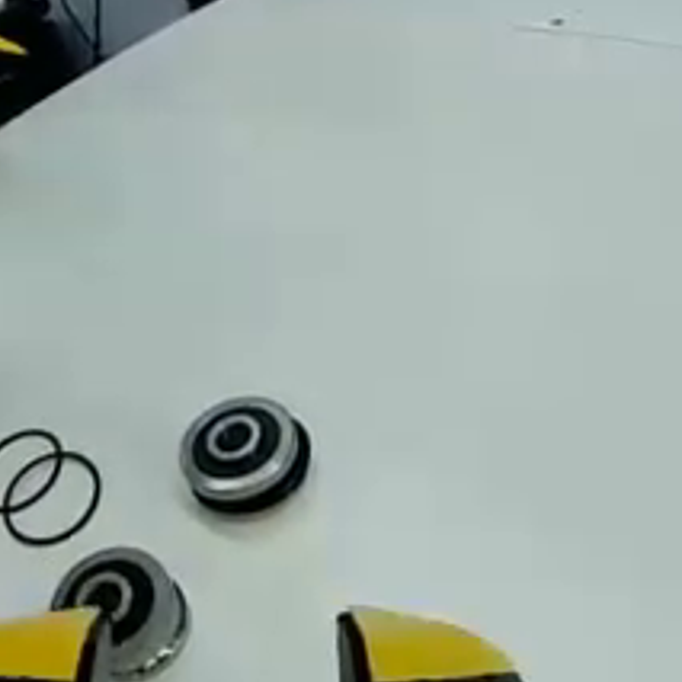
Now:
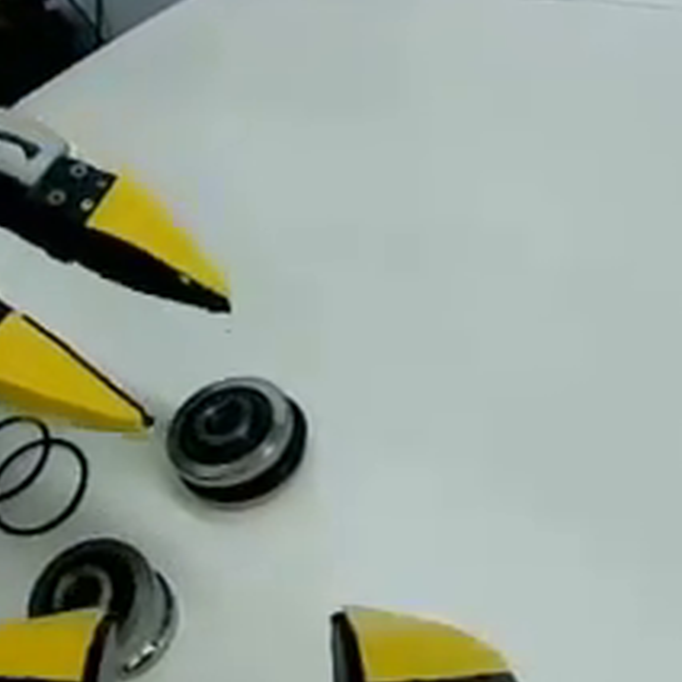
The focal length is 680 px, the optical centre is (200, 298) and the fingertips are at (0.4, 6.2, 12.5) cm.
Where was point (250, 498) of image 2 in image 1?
[258, 511]
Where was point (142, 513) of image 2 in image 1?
[155, 524]
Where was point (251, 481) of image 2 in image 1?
[259, 495]
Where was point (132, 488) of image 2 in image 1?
[145, 500]
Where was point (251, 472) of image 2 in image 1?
[259, 487]
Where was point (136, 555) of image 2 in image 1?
[152, 563]
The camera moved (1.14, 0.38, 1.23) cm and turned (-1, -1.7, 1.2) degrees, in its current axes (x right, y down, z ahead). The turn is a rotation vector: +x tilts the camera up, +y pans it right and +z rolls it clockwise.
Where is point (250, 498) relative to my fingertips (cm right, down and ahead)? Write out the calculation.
In image 1: (258, 511)
Lens distortion: small
Corrected for the turn = (258, 511) rotated by (1, 1.7, -1.2) degrees = (282, 497)
Disparity in x = 282 - 250 = 32 px
Pixels from centre = 282 - 200 = 82 px
Depth = (focal length * move right - pixels from centre * move ahead) / disparity = (680 * 1.14 - 82 * 1.23) / 32 = (775.2 - 100.86) / 32 = 674.34 / 32 = 21.1 cm
Right of the camera ≈ 1.6 cm
Down from the camera ≈ 6.4 cm
Offset = (right, down, depth) - fingertips = (1.6, 6.4, 21.1) - (0.4, 6.2, 12.5) = (1.2, 0.2, 8.6) cm
Between the fingers? no
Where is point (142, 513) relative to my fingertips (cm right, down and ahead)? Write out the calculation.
In image 1: (155, 524)
Lens distortion: small
Corrected for the turn = (155, 524) rotated by (1, 1.7, -1.2) degrees = (180, 511)
Disparity in x = 180 - 142 = 38 px
Pixels from centre = 180 - 200 = -20 px
Depth = (focal length * move right - pixels from centre * move ahead) / disparity = (680 * 1.14 - (-20) * 1.23) / 38 = (775.2 - (-24.6)) / 38 = 799.8 / 38 = 21.0 cm
Right of the camera ≈ -1.9 cm
Down from the camera ≈ 7.0 cm
Offset = (right, down, depth) - fingertips = (-1.9, 7.0, 21.0) - (0.4, 6.2, 12.5) = (-2.3, 0.8, 8.5) cm
Between the fingers? no
